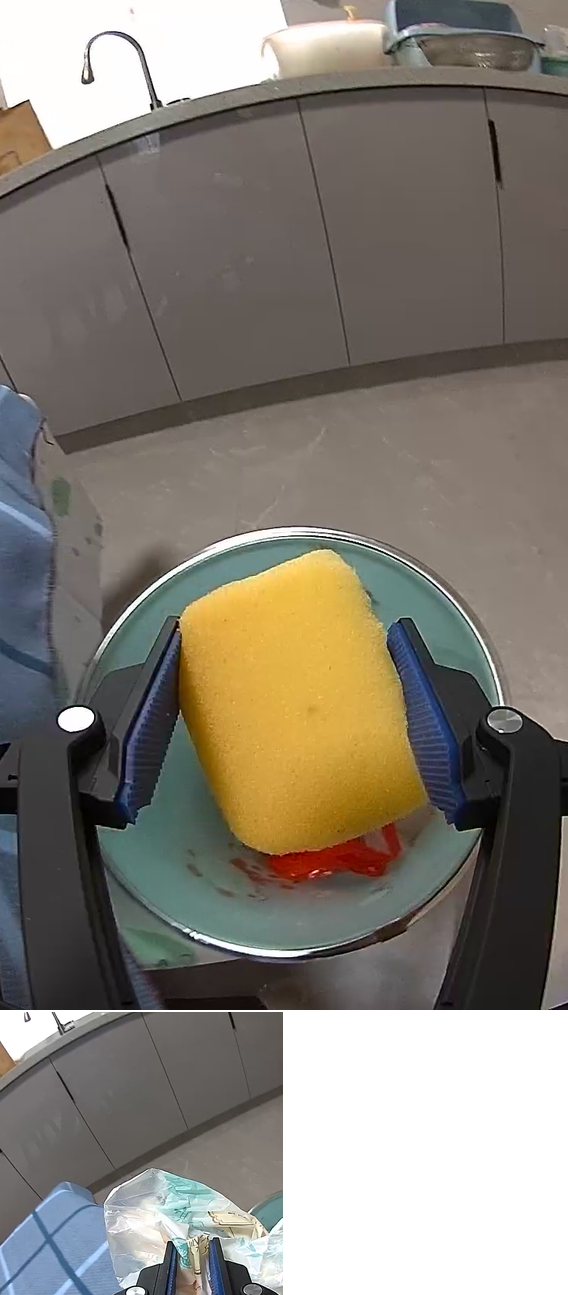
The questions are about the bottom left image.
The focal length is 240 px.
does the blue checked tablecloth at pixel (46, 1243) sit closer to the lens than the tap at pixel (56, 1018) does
yes

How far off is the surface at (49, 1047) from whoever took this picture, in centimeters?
~88.5 centimeters

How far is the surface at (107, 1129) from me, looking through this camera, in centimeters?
~112.5 centimeters

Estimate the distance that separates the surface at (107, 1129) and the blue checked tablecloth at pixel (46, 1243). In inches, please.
~32.7 inches

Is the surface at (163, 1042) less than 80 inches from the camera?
yes

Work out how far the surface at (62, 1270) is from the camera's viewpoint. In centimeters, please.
~27.2 centimeters

